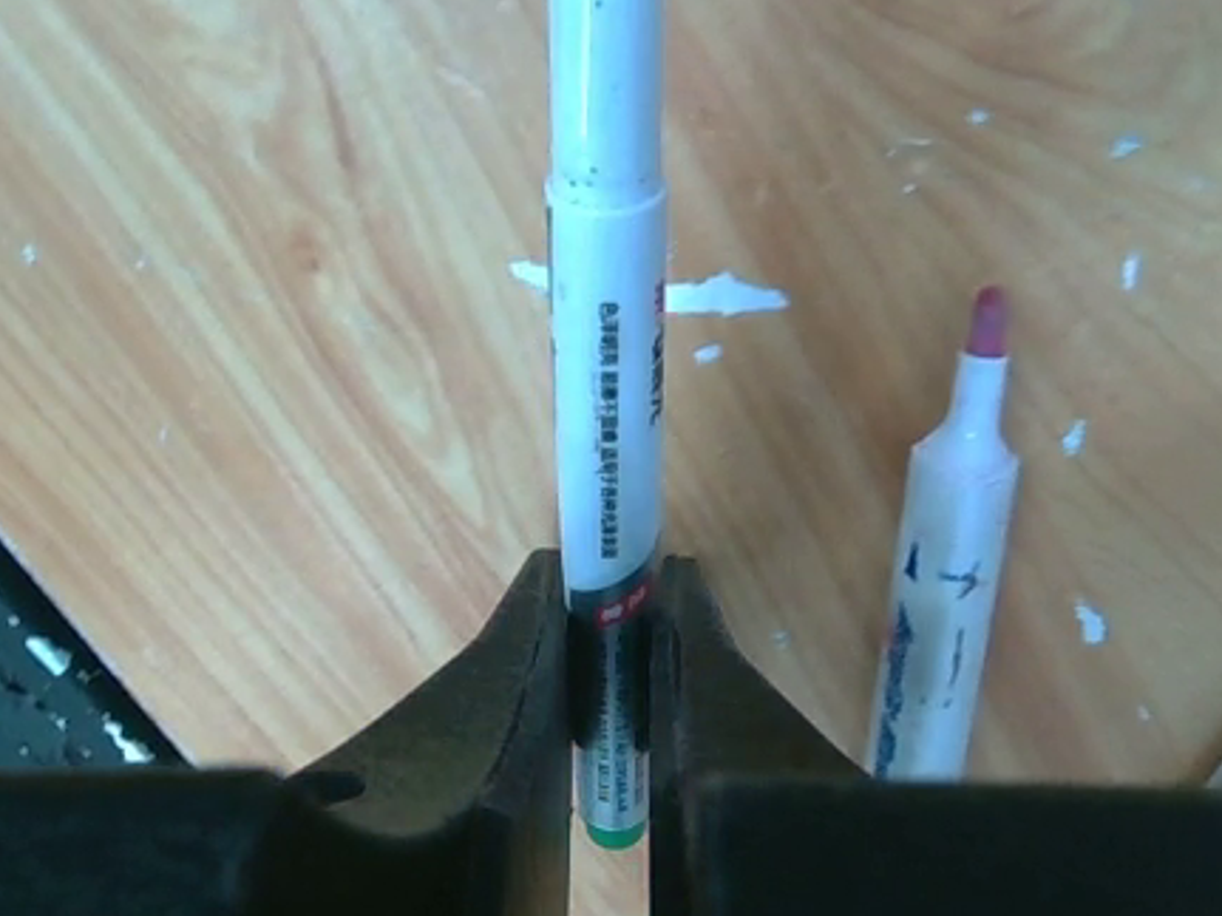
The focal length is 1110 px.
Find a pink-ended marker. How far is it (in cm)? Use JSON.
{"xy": [965, 469], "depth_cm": 13.0}
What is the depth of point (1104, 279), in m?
0.126
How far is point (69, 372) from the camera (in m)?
0.156
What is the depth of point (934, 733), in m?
0.142
